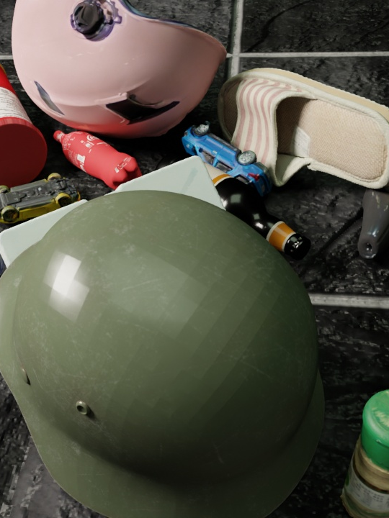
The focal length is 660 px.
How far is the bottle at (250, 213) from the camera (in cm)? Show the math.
Edge pixels: (201, 162), (310, 247)
True span: about 13.9 cm
Span in pixels = sqrt((310 - 201)^2 + (247 - 162)^2) = 138 px
Distance from the camera = focal length * true span / span in pixels = 660 * 13.9 / 138 = 66.5 cm
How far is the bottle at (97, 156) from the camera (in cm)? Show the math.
Edge pixels: (54, 131), (137, 177)
True span: about 11.1 cm
Span in pixels = sqrt((137 - 54)^2 + (177 - 131)^2) = 95 px
Distance from the camera = focal length * true span / span in pixels = 660 * 11.1 / 95 = 77.1 cm
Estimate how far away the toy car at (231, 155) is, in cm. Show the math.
Edge pixels: (183, 134), (272, 185)
True span: about 11.3 cm
Span in pixels = sqrt((272 - 183)^2 + (185 - 134)^2) = 103 px
Distance from the camera = focal length * true span / span in pixels = 660 * 11.3 / 103 = 72.4 cm
